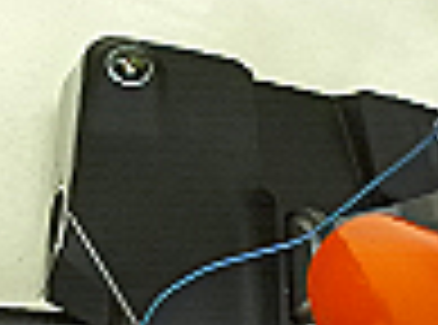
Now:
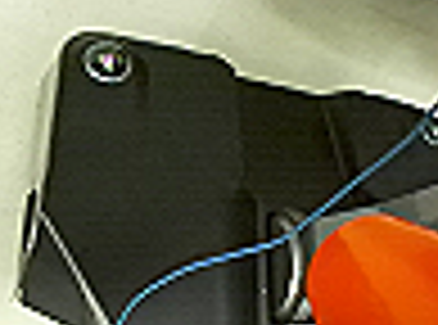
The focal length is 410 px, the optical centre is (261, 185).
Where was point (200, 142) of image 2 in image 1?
[220, 143]
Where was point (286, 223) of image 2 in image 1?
[306, 223]
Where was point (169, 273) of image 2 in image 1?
[190, 272]
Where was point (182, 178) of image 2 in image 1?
[203, 179]
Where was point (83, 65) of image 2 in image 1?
[106, 69]
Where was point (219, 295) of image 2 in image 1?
[240, 293]
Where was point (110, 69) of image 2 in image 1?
[132, 74]
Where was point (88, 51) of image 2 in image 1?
[110, 56]
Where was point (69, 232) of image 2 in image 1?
[96, 232]
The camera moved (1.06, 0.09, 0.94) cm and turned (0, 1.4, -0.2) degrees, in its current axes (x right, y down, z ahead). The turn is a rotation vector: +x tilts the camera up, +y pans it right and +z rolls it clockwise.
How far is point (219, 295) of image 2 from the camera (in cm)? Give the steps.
In image 1: (240, 293)
Lens distortion: small
Without the rotation = (240, 293) rotated by (0, -1.4, 0.2) degrees = (230, 293)
Parallax in x = 230 - 219 = 11 px
Pixels from centre = 230 - 261 = -31 px
Depth = (focal length * move right - pixels from centre * move ahead) / parallax = (410 * 1.06 - (-31) * 0.94) / 11 = (434.6 - (-29.14)) / 11 = 463.74 / 11 = 42.2 cm
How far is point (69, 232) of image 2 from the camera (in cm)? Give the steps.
In image 1: (96, 232)
Lens distortion: small
Without the rotation = (96, 232) rotated by (0, -1.4, 0.2) degrees = (84, 232)
Parallax in x = 84 - 69 = 15 px
Pixels from centre = 84 - 261 = -177 px
Depth = (focal length * move right - pixels from centre * move ahead) / parallax = (410 * 1.06 - (-177) * 0.94) / 15 = (434.6 - (-166.38)) / 15 = 600.98 / 15 = 40.1 cm
